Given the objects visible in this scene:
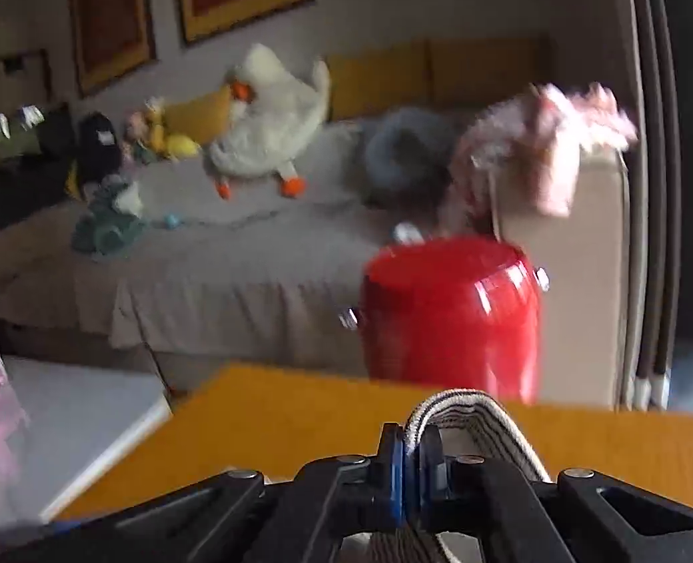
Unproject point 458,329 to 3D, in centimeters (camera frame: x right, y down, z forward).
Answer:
(14.0, 6.0, 60.9)

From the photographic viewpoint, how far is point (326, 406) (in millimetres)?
421

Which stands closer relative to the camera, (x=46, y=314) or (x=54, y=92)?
(x=46, y=314)

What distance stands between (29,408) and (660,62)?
4.580ft

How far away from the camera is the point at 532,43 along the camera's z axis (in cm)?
139.3

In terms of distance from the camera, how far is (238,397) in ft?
1.513

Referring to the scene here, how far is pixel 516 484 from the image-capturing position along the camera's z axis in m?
0.084

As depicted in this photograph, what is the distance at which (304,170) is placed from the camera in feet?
5.526

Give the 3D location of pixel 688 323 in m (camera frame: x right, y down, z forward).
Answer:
(0.969, 0.106, 1.171)

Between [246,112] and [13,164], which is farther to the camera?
[13,164]

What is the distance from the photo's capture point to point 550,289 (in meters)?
0.836

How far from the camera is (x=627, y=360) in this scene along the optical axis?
0.931 meters

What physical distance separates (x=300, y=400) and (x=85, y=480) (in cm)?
38.1

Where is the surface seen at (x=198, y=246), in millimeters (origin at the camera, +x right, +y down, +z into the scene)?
(-436, -105, 1412)

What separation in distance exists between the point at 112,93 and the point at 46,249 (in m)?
0.919

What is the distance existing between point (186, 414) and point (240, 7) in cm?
191.8

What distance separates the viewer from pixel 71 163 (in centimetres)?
244.1

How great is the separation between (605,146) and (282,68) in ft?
4.613

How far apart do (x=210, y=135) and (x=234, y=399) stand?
64.69 inches

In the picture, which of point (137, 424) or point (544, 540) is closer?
point (544, 540)

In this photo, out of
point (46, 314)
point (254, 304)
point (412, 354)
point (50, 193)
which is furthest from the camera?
point (50, 193)

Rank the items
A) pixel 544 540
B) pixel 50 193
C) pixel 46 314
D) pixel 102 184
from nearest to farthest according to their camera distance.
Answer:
pixel 544 540
pixel 46 314
pixel 102 184
pixel 50 193

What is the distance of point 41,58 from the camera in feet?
8.162
